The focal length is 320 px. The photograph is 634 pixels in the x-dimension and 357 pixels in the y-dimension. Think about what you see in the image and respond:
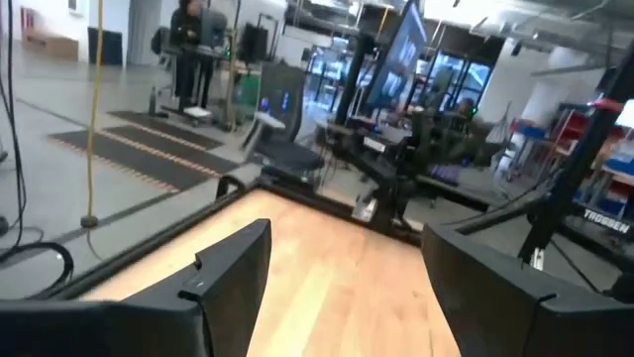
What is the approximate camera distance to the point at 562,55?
4.805m

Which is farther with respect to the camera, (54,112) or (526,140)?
(526,140)

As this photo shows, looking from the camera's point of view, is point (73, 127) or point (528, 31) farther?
point (528, 31)

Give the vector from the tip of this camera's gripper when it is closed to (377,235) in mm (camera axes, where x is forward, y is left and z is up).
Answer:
(751, -146, -125)

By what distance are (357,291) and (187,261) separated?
31.5 cm

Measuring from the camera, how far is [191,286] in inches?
2.40

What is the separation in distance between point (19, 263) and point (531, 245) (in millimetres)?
2010

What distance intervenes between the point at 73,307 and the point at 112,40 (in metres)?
6.658

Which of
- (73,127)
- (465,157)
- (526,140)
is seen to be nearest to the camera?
(465,157)

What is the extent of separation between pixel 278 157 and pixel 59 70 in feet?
14.666

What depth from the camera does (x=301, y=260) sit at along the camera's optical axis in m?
0.658

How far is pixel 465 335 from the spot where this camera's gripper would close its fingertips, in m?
0.044

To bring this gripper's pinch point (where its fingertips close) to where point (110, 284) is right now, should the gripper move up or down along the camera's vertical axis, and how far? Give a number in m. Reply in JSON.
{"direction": "down", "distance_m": 0.130}

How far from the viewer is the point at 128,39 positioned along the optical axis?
5.347m

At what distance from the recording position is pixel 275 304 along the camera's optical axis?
1.707ft

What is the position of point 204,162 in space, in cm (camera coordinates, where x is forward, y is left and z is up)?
(318.6, 114.3, 19.5)

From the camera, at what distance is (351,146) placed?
0.974 m

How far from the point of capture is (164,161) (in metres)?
2.931

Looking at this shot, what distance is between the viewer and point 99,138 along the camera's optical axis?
3.008m

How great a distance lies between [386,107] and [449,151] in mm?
974

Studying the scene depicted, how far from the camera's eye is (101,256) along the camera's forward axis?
1632mm

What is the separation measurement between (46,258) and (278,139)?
5.271 ft

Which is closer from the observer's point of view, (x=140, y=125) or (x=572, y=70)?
(x=140, y=125)

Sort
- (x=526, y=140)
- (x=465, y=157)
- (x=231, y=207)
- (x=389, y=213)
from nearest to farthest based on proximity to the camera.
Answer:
(x=465, y=157), (x=231, y=207), (x=389, y=213), (x=526, y=140)

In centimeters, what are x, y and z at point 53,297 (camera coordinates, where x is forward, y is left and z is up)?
(40.5, 33.9, -14.8)

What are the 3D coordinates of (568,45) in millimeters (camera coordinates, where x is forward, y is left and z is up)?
(4768, -3731, 2050)

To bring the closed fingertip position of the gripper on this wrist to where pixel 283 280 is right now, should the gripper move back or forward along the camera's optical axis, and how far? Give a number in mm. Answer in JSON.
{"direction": "forward", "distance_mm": 475}
